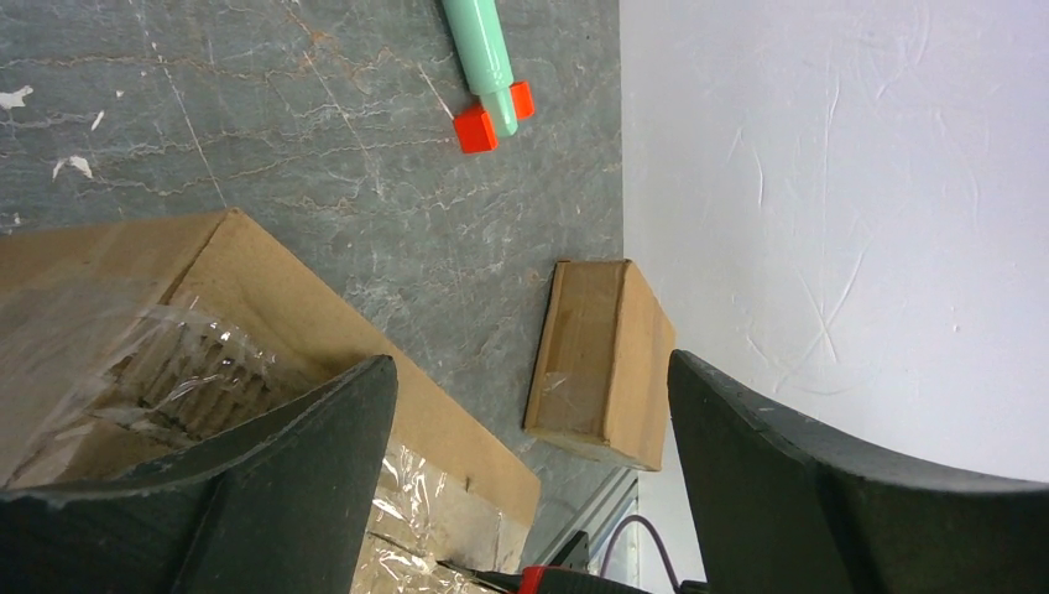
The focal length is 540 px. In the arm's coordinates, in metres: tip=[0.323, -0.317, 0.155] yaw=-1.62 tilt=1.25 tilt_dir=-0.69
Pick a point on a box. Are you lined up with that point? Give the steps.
Box: pixel (599, 408)
Where the gripper would land if it went straight down: (416, 357)
Offset right in the picture ≈ 0.282 m
Offset up in the picture ≈ -0.077 m
Picture right, in the arm's axes = (cos(yaw), sin(yaw)) = (cos(-1.62), sin(-1.62)) = (-0.049, -0.999)
Picture up, in the arm's axes = (-sin(yaw), cos(yaw)) = (0.999, -0.049)
Move = offset right * picture right + offset up * picture up = 0.282 * (-0.049, -0.999) + (-0.077) * (0.999, -0.049) = (-0.091, -0.278) m
Goal = tip + move = (0.323, -0.317) + (-0.091, -0.278) = (0.232, -0.595) m
Length of the move = sqrt((-0.091)^2 + (-0.278)^2) = 0.293 m
Lined up (within 0.02 m)? 0.293 >= 0.02, so no
